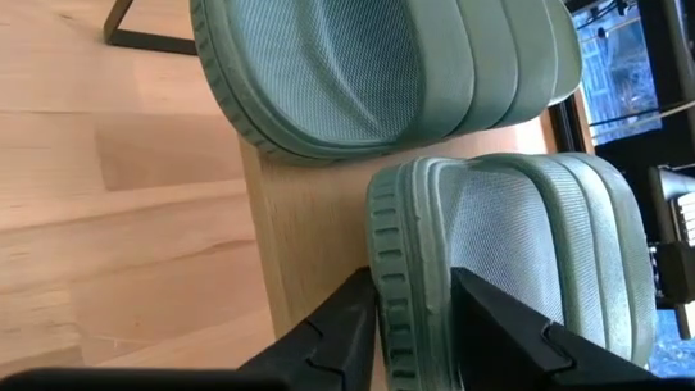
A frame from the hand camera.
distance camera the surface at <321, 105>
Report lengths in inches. 4.5 inches
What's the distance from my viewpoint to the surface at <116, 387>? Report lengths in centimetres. 3.5 centimetres
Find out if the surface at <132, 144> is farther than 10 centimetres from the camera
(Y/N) Y
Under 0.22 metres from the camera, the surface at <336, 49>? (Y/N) Y
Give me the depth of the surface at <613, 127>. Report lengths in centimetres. 91.2 centimetres
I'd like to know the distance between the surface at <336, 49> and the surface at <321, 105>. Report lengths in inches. 0.7 inches
